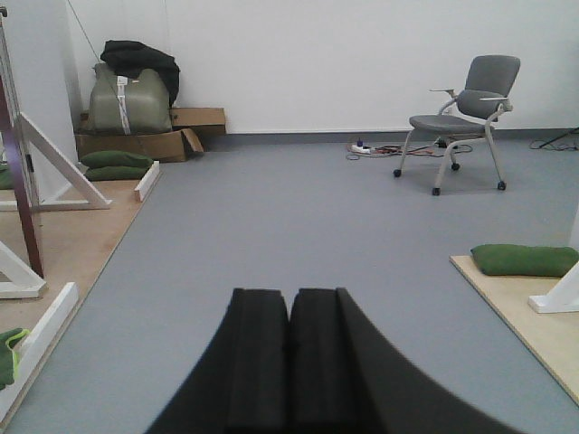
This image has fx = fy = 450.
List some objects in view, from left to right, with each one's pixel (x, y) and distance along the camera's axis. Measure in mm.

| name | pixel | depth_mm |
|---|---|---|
| green cloth | [9, 359] | 1199 |
| white wooden frame | [23, 283] | 1720 |
| plywood board | [77, 245] | 2140 |
| white wooden frame | [93, 199] | 2554 |
| green sandbag | [100, 159] | 3039 |
| green sandbag | [109, 173] | 3041 |
| black jacket | [128, 59] | 3505 |
| brown cardboard box | [168, 146] | 3488 |
| white power strip | [355, 148] | 3888 |
| gray office chair | [489, 80] | 2923 |
| green sandbag | [492, 259] | 1886 |
| plywood board | [553, 338] | 1491 |
| white wooden frame | [564, 297] | 1591 |

